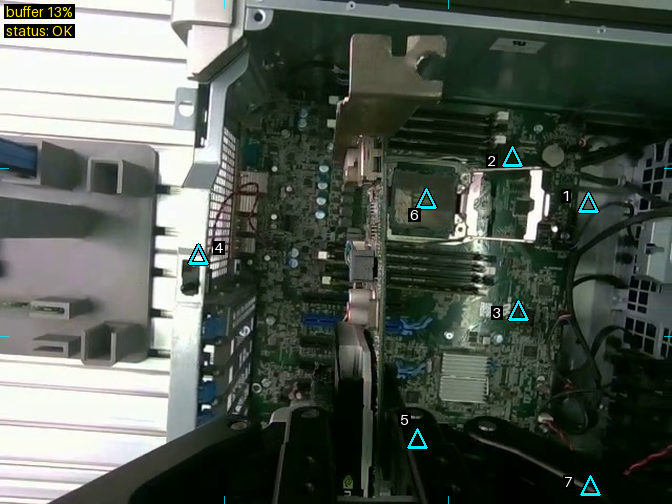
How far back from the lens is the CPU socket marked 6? ~373 mm.
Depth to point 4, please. ~228 mm.
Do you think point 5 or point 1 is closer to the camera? Point 5.
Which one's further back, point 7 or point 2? Point 2.
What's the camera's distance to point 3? ~381 mm.
